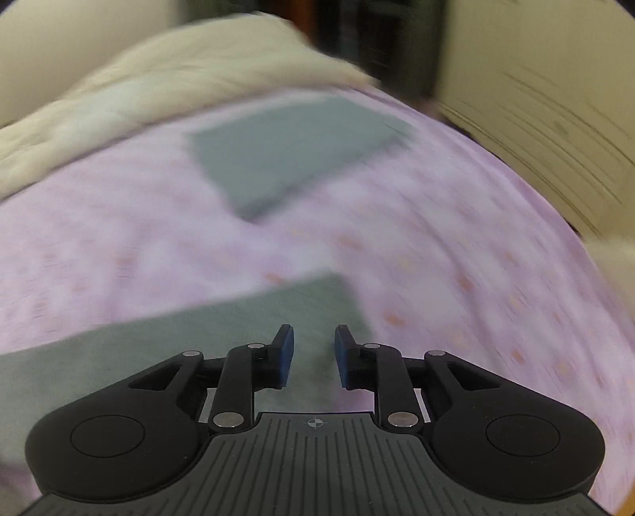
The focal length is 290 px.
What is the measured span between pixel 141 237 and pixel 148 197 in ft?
0.25

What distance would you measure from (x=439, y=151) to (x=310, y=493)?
41.1 cm

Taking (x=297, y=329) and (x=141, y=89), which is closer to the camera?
(x=297, y=329)

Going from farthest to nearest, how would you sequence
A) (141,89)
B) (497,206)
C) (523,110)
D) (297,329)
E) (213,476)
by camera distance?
1. (523,110)
2. (141,89)
3. (497,206)
4. (297,329)
5. (213,476)

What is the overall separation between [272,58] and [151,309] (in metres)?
0.59

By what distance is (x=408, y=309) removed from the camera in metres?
0.21

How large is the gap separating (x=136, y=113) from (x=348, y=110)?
43.2 centimetres

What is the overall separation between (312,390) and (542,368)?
0.18m

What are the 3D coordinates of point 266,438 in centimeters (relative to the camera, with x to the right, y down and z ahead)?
(-0.9, 3.6, 5.1)

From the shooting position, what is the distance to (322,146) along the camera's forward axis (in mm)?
346

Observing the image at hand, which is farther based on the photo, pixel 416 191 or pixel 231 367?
pixel 416 191

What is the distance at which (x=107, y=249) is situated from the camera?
0.875 feet

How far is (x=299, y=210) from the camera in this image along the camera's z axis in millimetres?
283

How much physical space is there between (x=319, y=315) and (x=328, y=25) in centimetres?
196.2

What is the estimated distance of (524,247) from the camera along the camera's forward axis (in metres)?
0.24

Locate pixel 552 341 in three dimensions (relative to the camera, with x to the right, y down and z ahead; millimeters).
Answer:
(199, 66, 172)

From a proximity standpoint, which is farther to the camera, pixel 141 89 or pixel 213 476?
pixel 141 89

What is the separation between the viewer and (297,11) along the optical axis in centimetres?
129.5

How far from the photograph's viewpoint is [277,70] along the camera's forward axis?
1.717ft

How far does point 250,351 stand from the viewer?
90 millimetres

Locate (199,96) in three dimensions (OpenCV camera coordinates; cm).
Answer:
(-23.0, -34.1, 50.4)

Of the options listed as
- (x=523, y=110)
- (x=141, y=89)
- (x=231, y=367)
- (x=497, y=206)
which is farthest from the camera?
(x=523, y=110)

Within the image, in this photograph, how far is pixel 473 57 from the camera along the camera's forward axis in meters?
1.11
